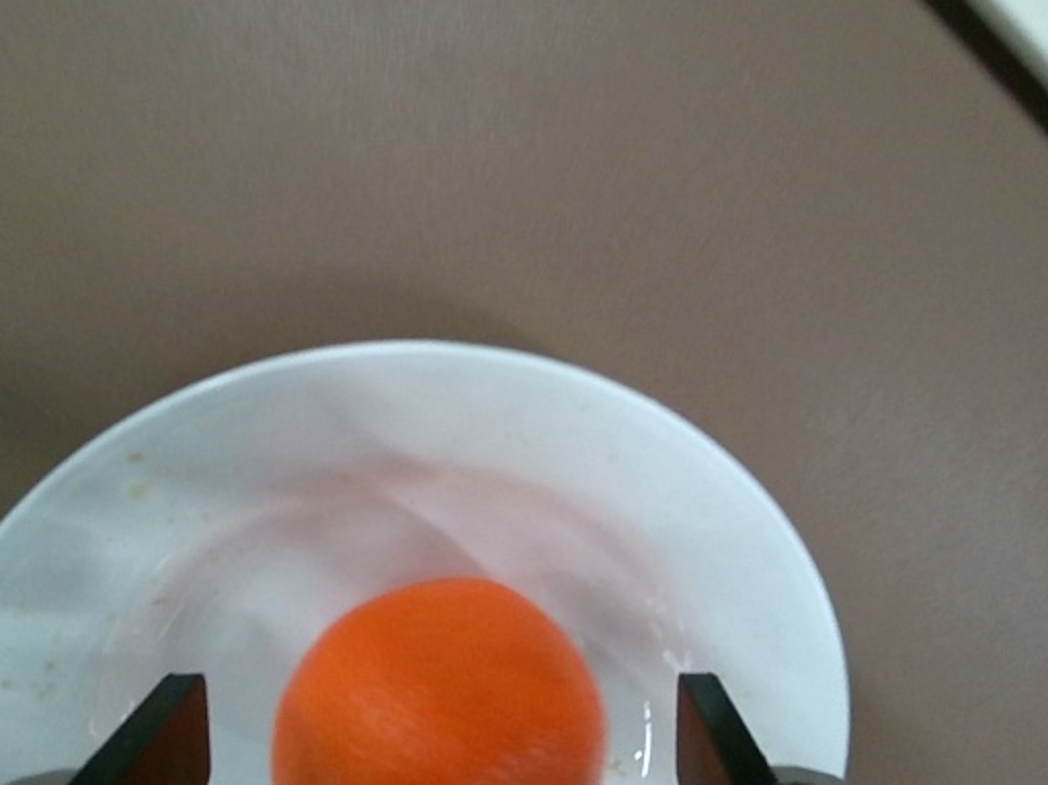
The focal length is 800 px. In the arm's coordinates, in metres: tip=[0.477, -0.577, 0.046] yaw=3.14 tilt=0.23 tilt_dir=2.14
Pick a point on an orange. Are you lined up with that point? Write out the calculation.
Orange: at (437, 726)
Going straight down, the gripper lands at: (444, 690)
Gap right in the picture ≈ -0.002 m
Gap up in the picture ≈ 0.000 m
Picture right, in the arm's axes = (cos(yaw), sin(yaw)) = (cos(3.14), sin(3.14)) = (-1.000, 0.002)
Picture up, in the arm's axes = (-sin(yaw), cos(yaw)) = (-0.002, -1.000)
Move = gap right × picture right + gap up × picture up = -0.002 × (-1.000, 0.002) + 0.000 × (-0.002, -1.000) = (0.002, 0.000) m
Goal = tip + move = (0.477, -0.577) + (0.002, 0.000) = (0.479, -0.577) m
Distance to move = √(0.002² + 0.000²) = 0.002 m
Lined up (within 0.02 m)? 0.002 < 0.02, so yes
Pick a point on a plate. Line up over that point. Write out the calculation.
Plate: at (243, 503)
Going straight down, the gripper lands at: (444, 690)
Gap right in the picture ≈ -0.044 m
Gap up in the picture ≈ 0.029 m
Picture right, in the arm's axes = (cos(yaw), sin(yaw)) = (cos(3.14), sin(3.14)) = (-1.000, 0.002)
Picture up, in the arm's axes = (-sin(yaw), cos(yaw)) = (-0.002, -1.000)
Move = gap right × picture right + gap up × picture up = -0.044 × (-1.000, 0.002) + 0.029 × (-0.002, -1.000) = (0.044, -0.029) m
Goal = tip + move = (0.477, -0.577) + (0.044, -0.029) = (0.521, -0.606) m
Distance to move = √(0.044² + (-0.029)²) = 0.053 m
Lined up before the move (within 0.02 m)? 0.053 ≥ 0.02, so no
